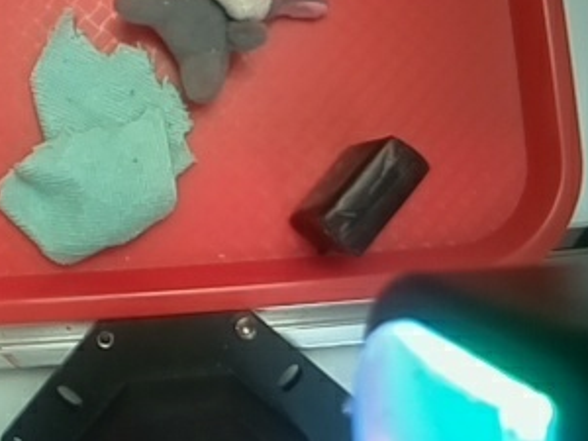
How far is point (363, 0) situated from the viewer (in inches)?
12.44

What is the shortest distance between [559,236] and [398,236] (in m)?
0.07

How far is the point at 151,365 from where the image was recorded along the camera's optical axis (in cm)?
28.1

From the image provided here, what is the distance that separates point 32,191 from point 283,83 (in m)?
0.13

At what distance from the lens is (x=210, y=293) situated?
28.4 centimetres

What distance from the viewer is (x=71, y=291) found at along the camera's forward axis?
27.5cm

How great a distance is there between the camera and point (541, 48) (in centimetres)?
32.8

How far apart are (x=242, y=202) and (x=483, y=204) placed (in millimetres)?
115

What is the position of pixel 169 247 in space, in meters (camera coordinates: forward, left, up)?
(0.297, 0.055, -0.013)

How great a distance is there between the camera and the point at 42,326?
288 millimetres

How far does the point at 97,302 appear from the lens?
0.27 meters

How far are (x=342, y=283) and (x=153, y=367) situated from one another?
0.09 m

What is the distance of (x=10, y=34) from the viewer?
0.28 meters

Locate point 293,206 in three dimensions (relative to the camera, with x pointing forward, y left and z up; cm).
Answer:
(31.1, 0.0, 0.6)

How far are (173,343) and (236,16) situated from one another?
0.14 m

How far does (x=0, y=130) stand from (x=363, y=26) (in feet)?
0.59

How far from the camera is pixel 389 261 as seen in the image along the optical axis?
0.31 m

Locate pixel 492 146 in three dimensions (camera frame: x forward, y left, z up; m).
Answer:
(0.334, -0.095, 0.036)
